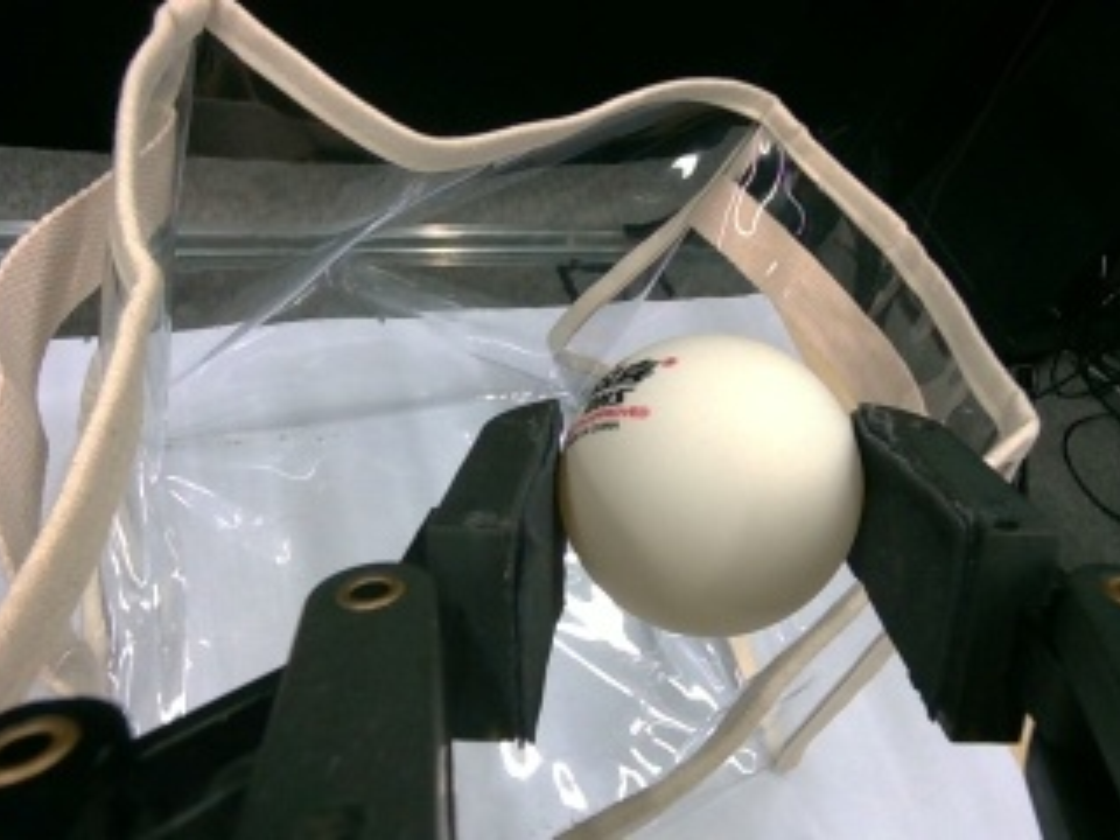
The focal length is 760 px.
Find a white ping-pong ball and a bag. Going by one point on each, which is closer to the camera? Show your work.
White ping-pong ball: at (712, 474), depth ~ 8.6 cm
Bag: at (253, 376), depth ~ 35.4 cm
Depths: 8.6 < 35.4
Closer to the camera: white ping-pong ball
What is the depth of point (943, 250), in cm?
152.1
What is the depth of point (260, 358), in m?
0.36
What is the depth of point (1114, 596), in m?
0.07
